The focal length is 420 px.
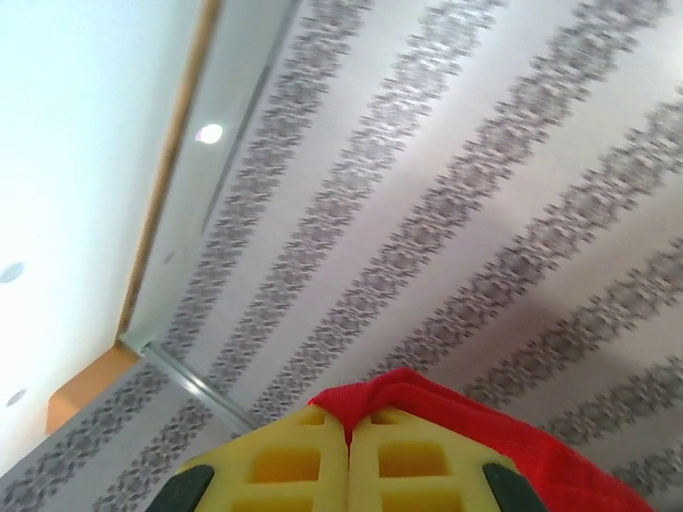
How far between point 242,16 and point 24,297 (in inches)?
76.91

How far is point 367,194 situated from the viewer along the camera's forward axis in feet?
2.092

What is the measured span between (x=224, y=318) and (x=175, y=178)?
2.231m

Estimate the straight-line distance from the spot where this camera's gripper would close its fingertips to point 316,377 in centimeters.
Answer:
81.3

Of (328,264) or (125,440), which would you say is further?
(125,440)

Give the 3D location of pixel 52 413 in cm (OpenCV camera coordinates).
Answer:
(-237.4, 125.6, 341.1)

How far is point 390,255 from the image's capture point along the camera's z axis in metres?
0.672

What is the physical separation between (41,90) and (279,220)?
145.9 centimetres

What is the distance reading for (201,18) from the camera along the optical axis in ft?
6.767

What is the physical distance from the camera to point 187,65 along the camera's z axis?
7.210 feet

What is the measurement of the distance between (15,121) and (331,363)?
1.593m

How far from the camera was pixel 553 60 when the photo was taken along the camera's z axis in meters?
0.463

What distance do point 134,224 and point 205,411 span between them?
211.9 cm

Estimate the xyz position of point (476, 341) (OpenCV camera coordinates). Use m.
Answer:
(0.220, 0.133, 0.685)

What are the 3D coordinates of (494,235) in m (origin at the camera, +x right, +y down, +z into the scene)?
(0.214, -0.036, 0.588)

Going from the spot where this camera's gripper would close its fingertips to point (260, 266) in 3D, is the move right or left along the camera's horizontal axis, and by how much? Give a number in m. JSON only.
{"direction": "left", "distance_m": 0.153}

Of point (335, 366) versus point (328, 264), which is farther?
point (335, 366)

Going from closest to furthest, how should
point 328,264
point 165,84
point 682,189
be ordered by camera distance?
point 682,189 → point 328,264 → point 165,84

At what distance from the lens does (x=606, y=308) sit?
0.574m

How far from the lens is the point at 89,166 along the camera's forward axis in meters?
2.054

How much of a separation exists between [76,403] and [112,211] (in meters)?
1.864

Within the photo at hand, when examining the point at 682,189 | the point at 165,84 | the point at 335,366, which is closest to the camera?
the point at 682,189

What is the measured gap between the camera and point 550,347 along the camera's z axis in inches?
25.03

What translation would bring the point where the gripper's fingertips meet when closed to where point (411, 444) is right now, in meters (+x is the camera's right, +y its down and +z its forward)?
(0.011, -0.004, -0.022)

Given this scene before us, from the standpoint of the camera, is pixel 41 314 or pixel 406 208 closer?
pixel 406 208

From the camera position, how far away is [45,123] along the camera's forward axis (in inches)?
66.25

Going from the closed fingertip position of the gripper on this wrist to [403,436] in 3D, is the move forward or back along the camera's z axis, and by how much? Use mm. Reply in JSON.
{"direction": "back", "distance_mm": 21}
